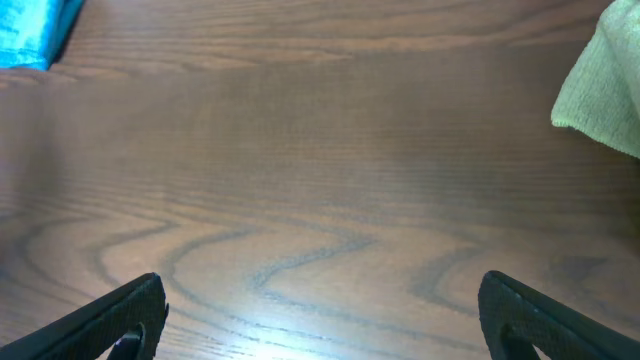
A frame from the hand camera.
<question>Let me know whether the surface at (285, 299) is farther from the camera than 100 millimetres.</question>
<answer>yes</answer>
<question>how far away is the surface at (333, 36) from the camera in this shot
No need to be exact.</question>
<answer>34 centimetres</answer>
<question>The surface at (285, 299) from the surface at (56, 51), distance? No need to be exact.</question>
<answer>47 centimetres</answer>
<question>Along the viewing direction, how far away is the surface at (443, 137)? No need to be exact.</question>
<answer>28 centimetres</answer>
